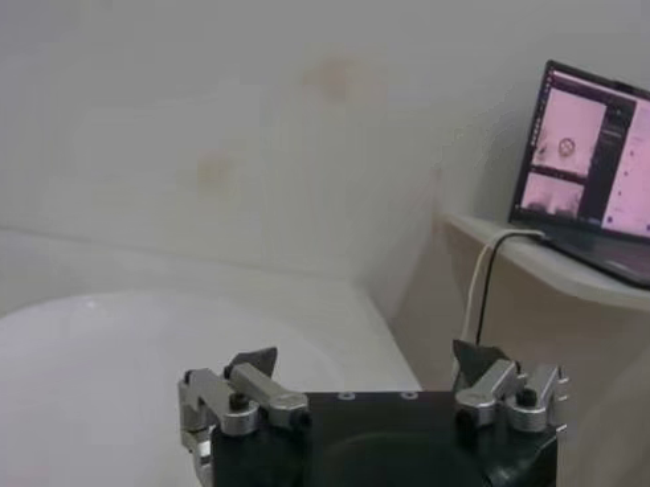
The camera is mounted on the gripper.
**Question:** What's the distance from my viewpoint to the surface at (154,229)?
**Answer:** 27.7 inches

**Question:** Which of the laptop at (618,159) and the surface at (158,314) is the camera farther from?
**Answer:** The laptop at (618,159)

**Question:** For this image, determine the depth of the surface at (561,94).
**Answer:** 26.4 inches

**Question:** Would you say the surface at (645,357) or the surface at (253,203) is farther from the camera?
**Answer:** The surface at (645,357)

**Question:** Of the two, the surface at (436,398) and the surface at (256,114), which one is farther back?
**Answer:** The surface at (256,114)

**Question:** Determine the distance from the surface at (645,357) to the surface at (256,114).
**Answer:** 36.2 inches

